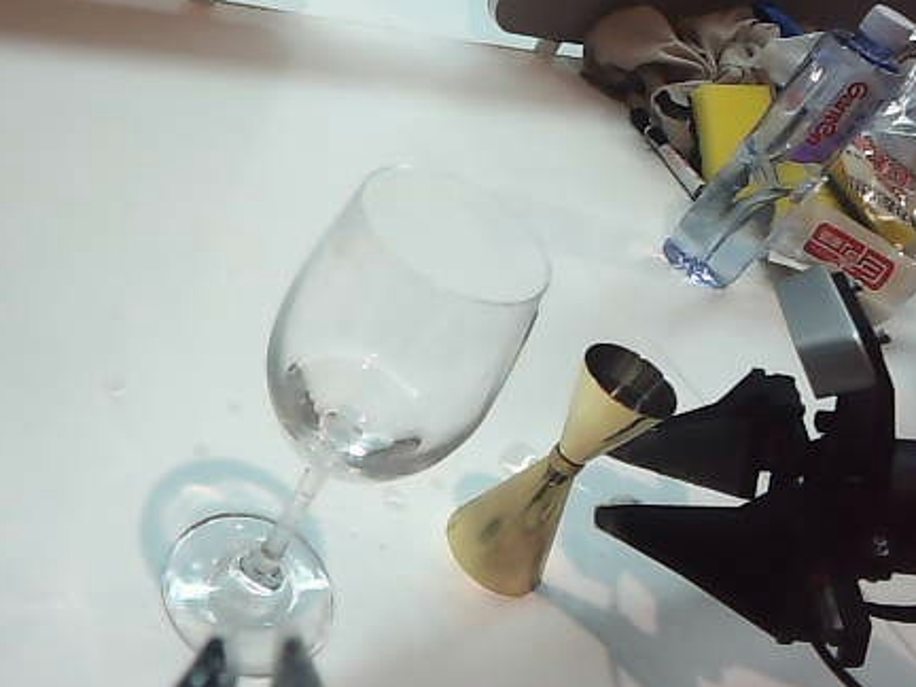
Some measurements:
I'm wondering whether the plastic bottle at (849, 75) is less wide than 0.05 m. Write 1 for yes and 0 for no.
0

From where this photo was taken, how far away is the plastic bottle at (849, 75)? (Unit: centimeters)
66.4 cm

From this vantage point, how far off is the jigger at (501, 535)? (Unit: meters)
0.452 m

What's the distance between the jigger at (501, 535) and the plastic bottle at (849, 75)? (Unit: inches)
17.1 in

